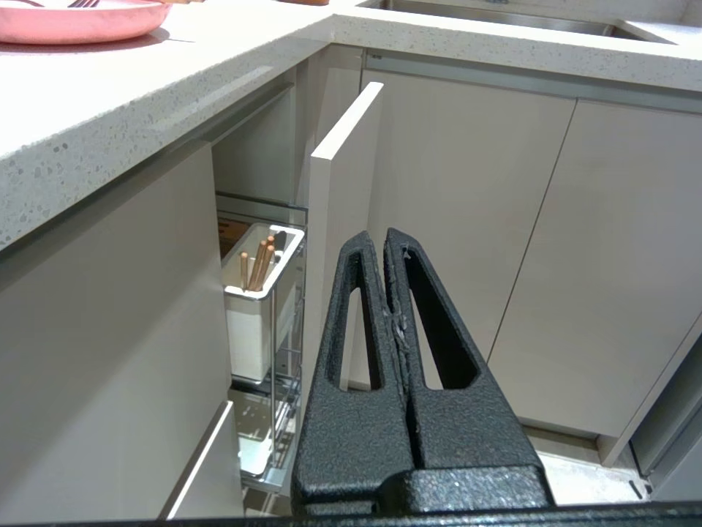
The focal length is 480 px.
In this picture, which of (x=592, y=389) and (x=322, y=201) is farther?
(x=592, y=389)

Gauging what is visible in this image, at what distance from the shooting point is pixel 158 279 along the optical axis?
0.380 m

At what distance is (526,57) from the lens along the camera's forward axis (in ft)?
2.106

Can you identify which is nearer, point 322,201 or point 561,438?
point 322,201

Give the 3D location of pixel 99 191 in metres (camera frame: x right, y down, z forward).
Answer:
(-0.156, -0.044, 0.292)

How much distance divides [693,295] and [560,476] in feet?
1.611

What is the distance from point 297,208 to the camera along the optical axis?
779 millimetres

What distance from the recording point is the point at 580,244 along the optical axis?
0.789 metres

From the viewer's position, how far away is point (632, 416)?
95.8 cm

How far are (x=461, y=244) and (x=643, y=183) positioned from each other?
289 millimetres

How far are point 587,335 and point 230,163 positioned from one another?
27.85 inches

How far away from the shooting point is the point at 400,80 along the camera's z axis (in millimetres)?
710

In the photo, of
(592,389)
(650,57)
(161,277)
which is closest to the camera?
(161,277)

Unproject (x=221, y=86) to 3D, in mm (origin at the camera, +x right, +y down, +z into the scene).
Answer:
(-101, -136, 367)

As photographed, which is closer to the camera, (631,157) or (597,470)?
(631,157)

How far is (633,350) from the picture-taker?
0.876m

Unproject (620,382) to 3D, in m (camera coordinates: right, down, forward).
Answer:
(0.523, 0.232, 0.921)

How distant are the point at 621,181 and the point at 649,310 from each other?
257mm

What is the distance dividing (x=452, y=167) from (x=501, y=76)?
6.01 inches

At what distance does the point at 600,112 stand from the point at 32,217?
2.298 ft

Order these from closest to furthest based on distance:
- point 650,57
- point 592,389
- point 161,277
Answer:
point 161,277 → point 650,57 → point 592,389

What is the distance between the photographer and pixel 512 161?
73.9cm

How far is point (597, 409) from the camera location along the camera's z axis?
0.972 m
